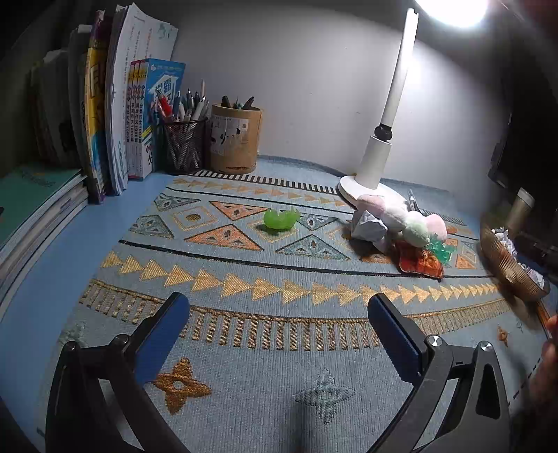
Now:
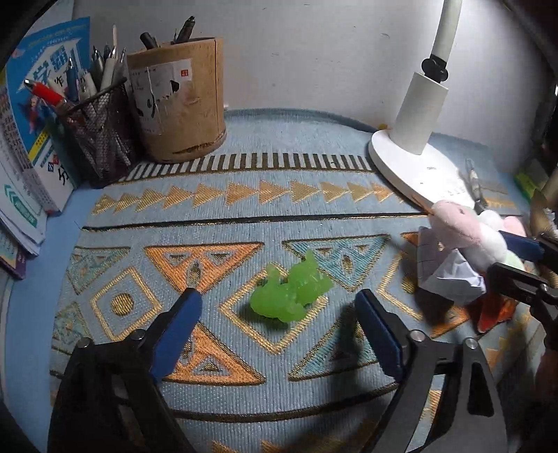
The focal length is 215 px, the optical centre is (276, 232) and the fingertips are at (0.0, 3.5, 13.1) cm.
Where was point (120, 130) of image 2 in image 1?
[197, 146]
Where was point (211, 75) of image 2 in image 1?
[256, 130]
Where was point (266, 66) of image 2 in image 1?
[284, 130]
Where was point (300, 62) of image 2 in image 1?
[304, 130]
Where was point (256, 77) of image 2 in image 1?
[277, 137]
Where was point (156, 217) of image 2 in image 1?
[216, 192]
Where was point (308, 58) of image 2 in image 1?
[310, 128]
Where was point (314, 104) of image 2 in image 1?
[310, 157]
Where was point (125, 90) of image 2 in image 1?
[205, 124]
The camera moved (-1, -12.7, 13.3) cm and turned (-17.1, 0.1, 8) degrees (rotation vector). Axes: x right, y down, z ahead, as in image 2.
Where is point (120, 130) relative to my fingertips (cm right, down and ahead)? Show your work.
In image 1: (197, 146)
Lens distortion: too large to triangulate
Depth by eye ≈ 15.9 cm
Right of the camera ≈ -16.2 cm
Down from the camera ≈ -10.6 cm
From the fingertips = (right, down, depth) − fingertips = (-16.2, -10.6, 15.9) − (0.0, 3.5, 13.1) = (-16.2, -14.1, 2.8) cm
Would closing now pinch that exact spot? no
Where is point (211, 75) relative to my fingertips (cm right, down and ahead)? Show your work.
In image 1: (256, 130)
Lens distortion: too large to triangulate
Depth by eye ≈ 14.6 cm
Right of the camera ≈ -5.7 cm
Down from the camera ≈ -13.9 cm
From the fingertips = (right, down, depth) − fingertips = (-5.7, -13.9, 14.6) − (0.0, 3.5, 13.1) = (-5.7, -17.4, 1.5) cm
Would closing now pinch that exact spot? no
